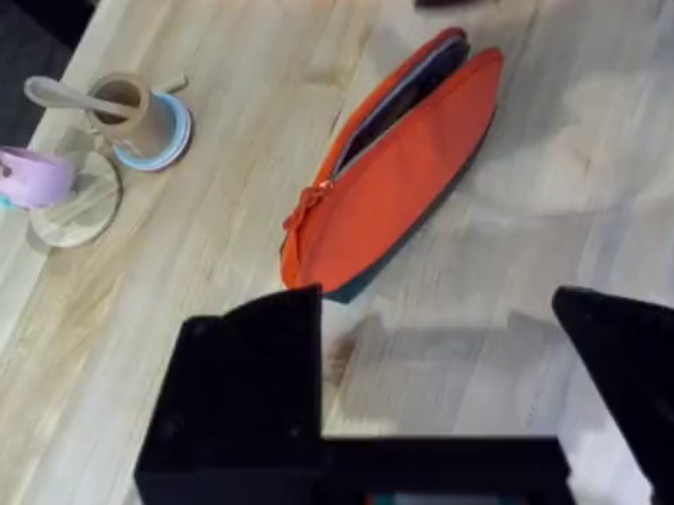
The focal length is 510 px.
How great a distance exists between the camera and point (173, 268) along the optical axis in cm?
46.4

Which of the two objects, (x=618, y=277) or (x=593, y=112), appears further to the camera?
(x=593, y=112)

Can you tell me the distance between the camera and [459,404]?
1.262 feet

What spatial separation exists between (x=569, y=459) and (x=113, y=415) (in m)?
0.368

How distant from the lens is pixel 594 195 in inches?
15.75

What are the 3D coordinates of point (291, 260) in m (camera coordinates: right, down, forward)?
(-0.032, 0.005, 0.359)

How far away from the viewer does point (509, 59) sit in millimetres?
442

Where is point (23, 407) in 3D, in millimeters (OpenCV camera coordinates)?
(-291, 144, 464)

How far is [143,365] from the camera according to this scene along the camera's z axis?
44.8cm

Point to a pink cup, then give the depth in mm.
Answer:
(23, 174), 384 mm

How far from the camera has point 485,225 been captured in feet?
1.354

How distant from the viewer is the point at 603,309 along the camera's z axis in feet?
0.545

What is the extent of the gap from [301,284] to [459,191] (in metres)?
0.156

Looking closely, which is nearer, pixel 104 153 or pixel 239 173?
pixel 239 173

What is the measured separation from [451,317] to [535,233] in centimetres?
9.3

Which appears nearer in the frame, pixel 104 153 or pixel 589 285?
pixel 589 285

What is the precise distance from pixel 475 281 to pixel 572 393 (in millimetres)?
104

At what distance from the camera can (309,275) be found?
365 mm
